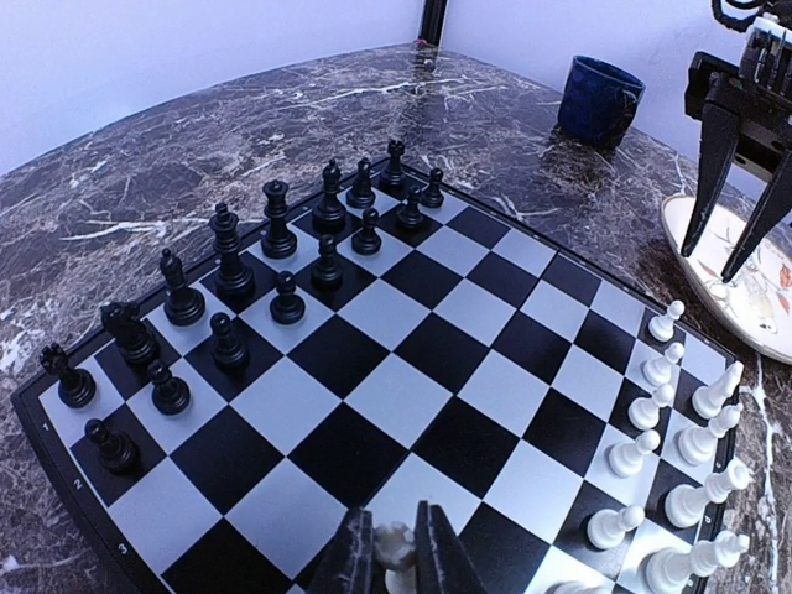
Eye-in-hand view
- the white pawn at <645, 408> forward distance from tips along the gripper's pointing direction (millimetres): 66
- forward gap from the jaw tips along the gripper's pointing direction to the board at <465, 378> (millimetres): 83
- the black chessmen at <78, 386> side-to-side offset from the jaws (millimetres): 126 left
- fingertip plane to the black chessmen at <78, 386> (millimetres): 48
- the board horizontal offset from tool tip (millimetres): 31 right
